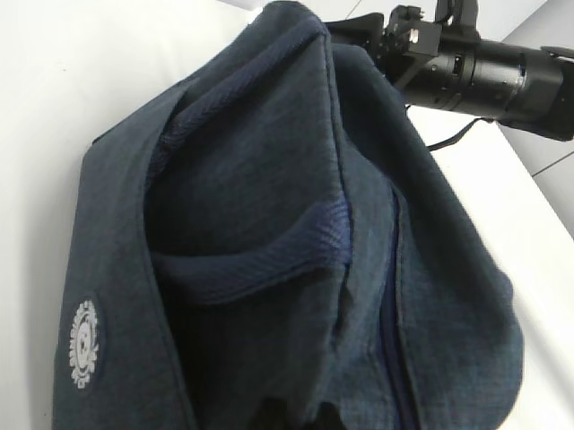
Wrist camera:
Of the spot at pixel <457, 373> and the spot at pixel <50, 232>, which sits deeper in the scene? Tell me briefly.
The spot at pixel <50, 232> is further away.

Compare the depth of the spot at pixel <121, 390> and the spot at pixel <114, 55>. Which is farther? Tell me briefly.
It would be the spot at pixel <114, 55>.

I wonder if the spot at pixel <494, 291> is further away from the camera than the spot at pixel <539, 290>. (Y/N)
N.

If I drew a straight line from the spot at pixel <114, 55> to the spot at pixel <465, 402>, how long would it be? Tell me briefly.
It comes to 14.4 inches.

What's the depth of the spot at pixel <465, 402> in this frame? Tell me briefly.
Around 5.4 inches.

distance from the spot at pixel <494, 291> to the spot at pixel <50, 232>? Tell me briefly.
Roughly 9.3 inches in a straight line.

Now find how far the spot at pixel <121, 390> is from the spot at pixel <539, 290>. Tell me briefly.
About 24.2 inches apart.

